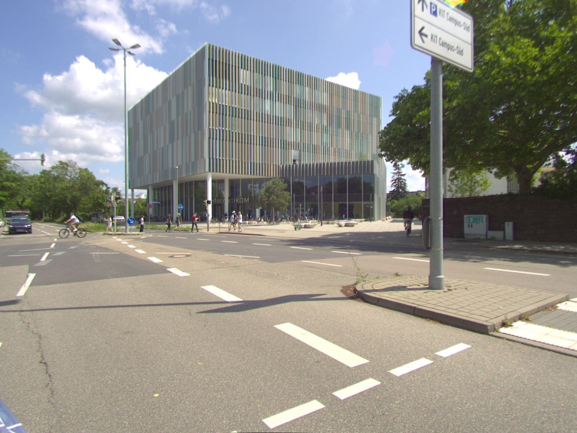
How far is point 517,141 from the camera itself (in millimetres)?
19543

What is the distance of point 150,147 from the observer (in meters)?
76.6

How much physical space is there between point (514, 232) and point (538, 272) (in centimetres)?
1230

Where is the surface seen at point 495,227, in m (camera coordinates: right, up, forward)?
(11.29, -0.61, 20.29)

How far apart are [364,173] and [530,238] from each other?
4284 centimetres

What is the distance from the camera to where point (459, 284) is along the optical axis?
6529 mm

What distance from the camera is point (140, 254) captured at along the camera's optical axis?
13.8 meters

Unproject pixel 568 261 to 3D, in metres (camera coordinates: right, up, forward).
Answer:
(8.90, -1.40, 11.95)

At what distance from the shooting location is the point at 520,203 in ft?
64.0

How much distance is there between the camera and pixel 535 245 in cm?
1768

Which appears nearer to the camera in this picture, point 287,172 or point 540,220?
point 540,220

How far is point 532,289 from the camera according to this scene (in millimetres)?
6873

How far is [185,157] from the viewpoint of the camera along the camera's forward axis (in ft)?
205

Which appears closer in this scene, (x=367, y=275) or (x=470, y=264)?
(x=367, y=275)

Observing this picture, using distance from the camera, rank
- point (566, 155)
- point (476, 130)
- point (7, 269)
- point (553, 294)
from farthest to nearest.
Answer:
point (566, 155) > point (476, 130) > point (7, 269) > point (553, 294)

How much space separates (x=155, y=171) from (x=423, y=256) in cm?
7023

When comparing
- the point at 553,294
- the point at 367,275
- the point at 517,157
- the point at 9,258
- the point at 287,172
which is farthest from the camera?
the point at 287,172

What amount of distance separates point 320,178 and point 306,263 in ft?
176

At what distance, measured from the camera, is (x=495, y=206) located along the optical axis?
20365 mm

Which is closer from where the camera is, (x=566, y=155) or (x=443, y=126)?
(x=443, y=126)

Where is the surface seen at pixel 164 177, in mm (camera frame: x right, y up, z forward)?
(-24515, 7542, 70142)

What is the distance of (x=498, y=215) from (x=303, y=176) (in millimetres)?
45368

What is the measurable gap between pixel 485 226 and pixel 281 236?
556 inches
